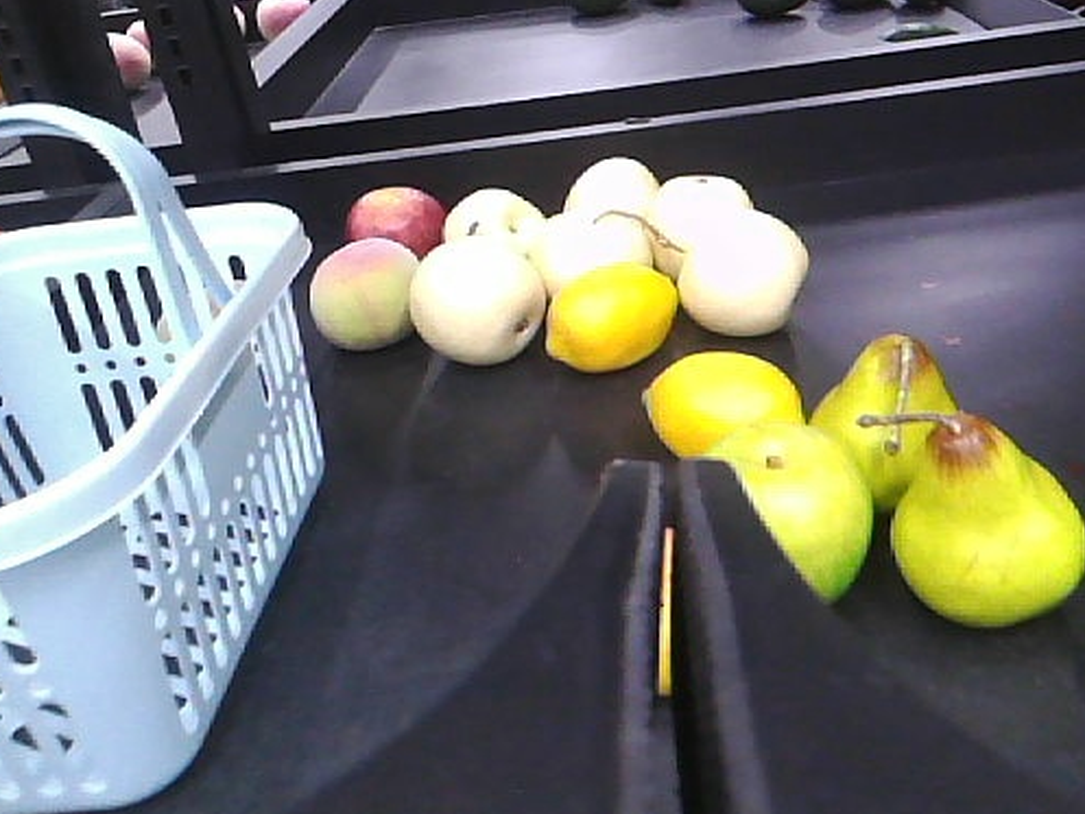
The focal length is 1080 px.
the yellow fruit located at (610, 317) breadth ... 8 centimetres.
